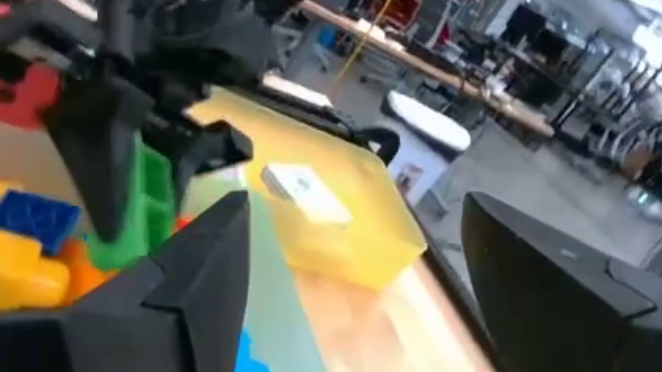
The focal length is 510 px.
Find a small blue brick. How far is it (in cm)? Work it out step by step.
Position in the image: (30, 215)
Edge pixels: (0, 200), (69, 234)
Size in the image = sqrt((69 - 0)^2 + (234 - 200)^2) = 77 px
Actual size: about 4.6 cm
Distance from the camera = focal length * actual size / size in the image = 510 * 4.6 / 77 = 30.5 cm
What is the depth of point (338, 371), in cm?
39.5
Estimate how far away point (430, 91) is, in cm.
376.9
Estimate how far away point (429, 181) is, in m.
2.35
